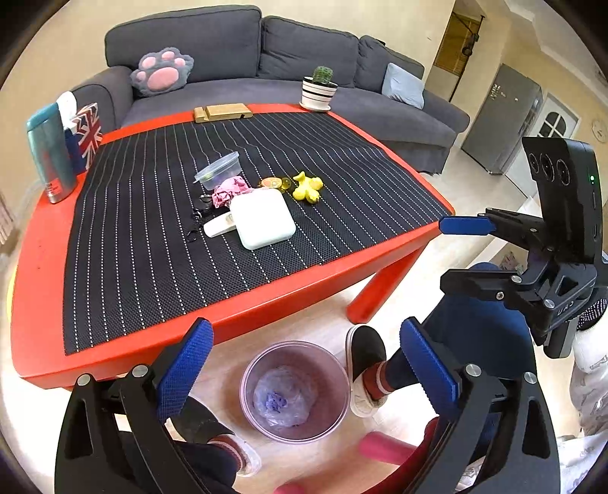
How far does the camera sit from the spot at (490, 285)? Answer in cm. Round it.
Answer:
Depth: 10 centimeters.
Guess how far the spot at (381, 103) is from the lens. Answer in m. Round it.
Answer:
1.03 meters from the camera.
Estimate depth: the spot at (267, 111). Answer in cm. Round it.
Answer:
That's 49 centimeters.
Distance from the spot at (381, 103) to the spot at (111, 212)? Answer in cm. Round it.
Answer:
I get 131 centimeters.
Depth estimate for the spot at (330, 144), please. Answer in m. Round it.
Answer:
It's about 0.42 meters away.
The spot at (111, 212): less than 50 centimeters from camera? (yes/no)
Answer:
Yes.
